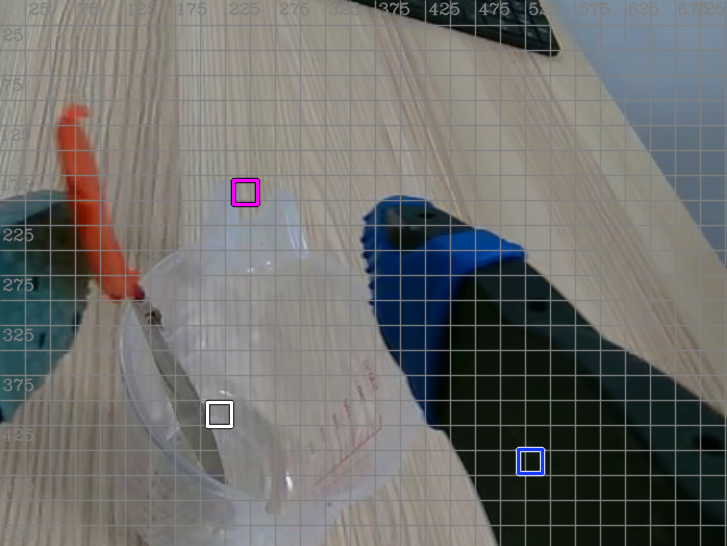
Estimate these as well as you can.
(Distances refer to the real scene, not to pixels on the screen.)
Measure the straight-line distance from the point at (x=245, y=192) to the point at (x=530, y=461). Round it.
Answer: 0.30 metres.
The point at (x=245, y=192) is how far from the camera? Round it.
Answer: 0.38 metres.
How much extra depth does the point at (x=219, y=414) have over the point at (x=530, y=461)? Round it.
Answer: 0.19 metres.
